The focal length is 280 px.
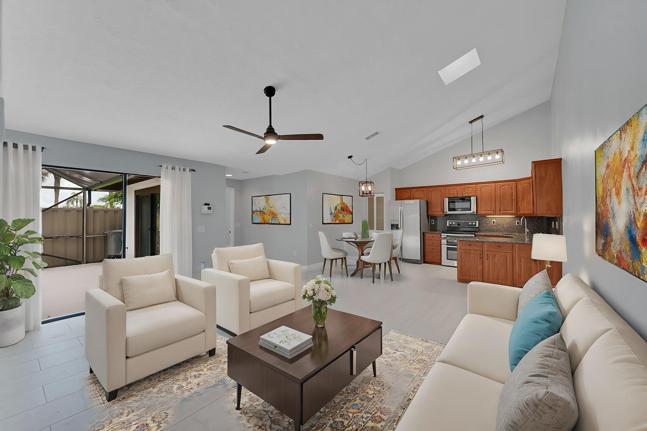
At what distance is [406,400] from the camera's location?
1.85 meters

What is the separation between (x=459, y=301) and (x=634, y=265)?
3.09 meters

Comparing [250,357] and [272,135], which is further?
[272,135]

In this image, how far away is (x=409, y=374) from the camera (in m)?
2.15

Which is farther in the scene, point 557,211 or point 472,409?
point 557,211

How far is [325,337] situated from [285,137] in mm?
1956

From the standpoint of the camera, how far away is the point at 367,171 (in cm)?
739

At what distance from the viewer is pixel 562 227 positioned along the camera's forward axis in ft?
15.3

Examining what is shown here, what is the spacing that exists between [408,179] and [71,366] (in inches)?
288

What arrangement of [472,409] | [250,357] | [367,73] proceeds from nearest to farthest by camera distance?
1. [472,409]
2. [250,357]
3. [367,73]

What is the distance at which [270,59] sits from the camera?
8.46 feet

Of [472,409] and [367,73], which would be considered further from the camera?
[367,73]

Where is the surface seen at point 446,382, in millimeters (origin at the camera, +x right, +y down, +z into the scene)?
(616, 834, 1374)

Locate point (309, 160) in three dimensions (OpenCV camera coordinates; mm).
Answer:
(-287, -1138, 5684)

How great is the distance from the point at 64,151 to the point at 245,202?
4269mm

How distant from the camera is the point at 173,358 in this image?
7.03 ft

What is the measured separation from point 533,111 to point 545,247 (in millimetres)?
4476

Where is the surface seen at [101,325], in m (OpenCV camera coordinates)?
(-1.53, 0.76, 1.89)

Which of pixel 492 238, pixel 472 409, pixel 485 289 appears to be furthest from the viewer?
pixel 492 238

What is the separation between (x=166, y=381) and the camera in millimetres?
2053

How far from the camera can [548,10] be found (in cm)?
278

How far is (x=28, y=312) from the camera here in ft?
9.74

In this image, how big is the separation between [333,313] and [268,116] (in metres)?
2.54
